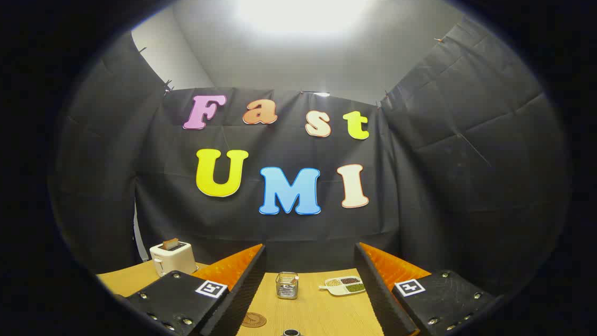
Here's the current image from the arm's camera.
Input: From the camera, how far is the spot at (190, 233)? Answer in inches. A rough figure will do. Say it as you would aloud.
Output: Thirty inches.
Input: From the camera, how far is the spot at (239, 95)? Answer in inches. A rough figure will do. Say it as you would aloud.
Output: Forty-five inches.
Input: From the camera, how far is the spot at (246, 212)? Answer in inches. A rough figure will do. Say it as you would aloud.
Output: Thirty-three inches.
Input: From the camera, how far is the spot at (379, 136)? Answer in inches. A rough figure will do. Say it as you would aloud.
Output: Forty inches.
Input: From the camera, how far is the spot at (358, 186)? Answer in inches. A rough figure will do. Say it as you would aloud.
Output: Thirty-five inches.
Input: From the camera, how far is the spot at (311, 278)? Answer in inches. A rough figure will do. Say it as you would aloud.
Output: Twenty-three inches.
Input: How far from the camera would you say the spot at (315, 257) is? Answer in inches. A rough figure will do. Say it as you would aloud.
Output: Twenty-nine inches.
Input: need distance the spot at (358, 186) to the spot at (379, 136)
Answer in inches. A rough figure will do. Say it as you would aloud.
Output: Sixteen inches.
